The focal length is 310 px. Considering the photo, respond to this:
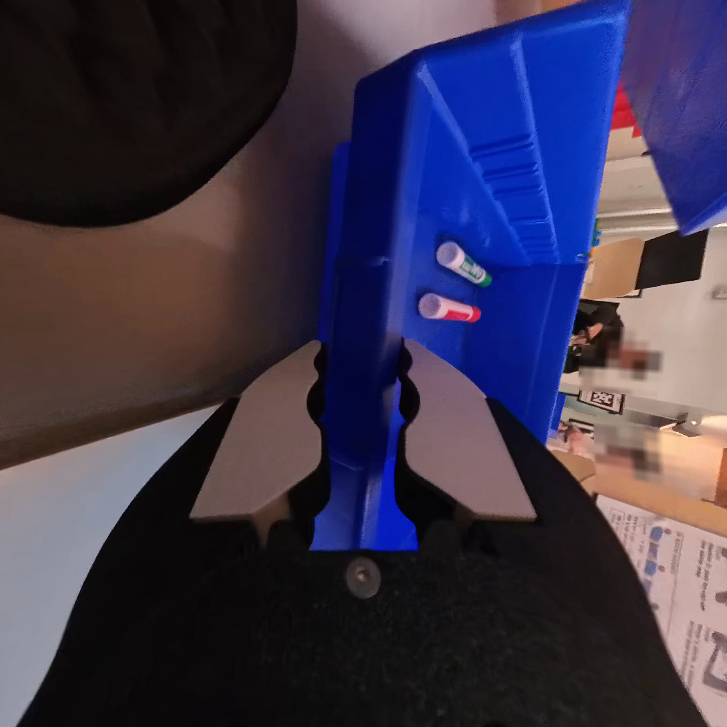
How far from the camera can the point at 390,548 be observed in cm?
19.0

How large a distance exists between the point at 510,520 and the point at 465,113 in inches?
5.41

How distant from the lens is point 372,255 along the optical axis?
0.104m

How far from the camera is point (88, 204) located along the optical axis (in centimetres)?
7.1

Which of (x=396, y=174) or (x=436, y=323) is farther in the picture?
(x=436, y=323)

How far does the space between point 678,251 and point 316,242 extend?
6.936 ft

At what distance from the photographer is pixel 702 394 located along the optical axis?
3.551 m

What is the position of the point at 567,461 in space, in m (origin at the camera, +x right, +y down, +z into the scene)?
(0.312, 0.150, 0.465)

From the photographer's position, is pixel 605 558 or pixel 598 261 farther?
pixel 598 261

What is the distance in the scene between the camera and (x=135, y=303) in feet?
0.301

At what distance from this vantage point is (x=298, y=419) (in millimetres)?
86

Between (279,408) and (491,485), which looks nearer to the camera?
(491,485)

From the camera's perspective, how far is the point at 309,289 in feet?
0.484

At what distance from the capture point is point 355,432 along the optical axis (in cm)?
11.5

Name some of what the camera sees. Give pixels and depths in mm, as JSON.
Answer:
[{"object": "green marker", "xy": [464, 264], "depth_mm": 233}, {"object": "whiteboard", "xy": [78, 511], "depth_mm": 89}, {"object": "red marker", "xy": [450, 309], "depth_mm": 228}]

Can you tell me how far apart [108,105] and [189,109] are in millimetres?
19

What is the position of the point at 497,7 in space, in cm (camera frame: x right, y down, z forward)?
(11.5, -30.7, 26.3)

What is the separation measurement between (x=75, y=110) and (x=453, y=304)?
21.1 centimetres
